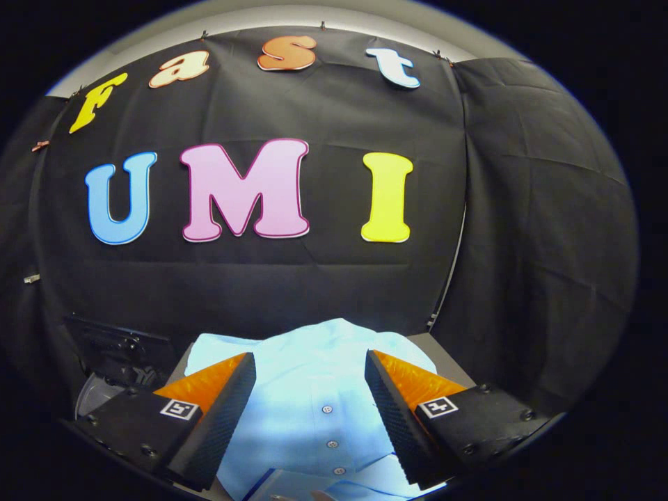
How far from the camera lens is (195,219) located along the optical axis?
1.760 feet

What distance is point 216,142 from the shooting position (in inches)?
19.69

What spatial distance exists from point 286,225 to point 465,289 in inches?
25.74

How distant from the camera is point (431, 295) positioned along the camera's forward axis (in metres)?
0.771

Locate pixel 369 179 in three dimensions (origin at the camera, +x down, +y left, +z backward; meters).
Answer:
(-0.234, -0.104, -0.621)

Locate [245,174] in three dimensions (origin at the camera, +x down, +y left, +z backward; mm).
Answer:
(-236, 228, -543)

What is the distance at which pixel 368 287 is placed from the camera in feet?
2.296

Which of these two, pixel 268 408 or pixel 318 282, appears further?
pixel 318 282

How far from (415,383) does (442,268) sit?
741mm

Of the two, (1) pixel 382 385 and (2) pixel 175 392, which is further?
(1) pixel 382 385

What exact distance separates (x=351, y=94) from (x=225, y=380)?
0.786 m

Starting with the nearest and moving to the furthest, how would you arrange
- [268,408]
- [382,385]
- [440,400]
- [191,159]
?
[440,400] < [382,385] < [268,408] < [191,159]

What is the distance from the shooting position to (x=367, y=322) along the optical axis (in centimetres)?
73.3

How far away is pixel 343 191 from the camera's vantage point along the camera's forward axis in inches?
24.14

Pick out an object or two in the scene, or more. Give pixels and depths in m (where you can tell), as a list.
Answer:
- washing machine (105, 379)
- light blue button-up shirt (307, 389): 0.185 m
- thin pale pole (447, 285): 0.775 m

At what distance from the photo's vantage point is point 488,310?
618 millimetres

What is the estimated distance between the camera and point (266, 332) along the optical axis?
25.89 inches

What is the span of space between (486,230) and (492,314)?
317 millimetres
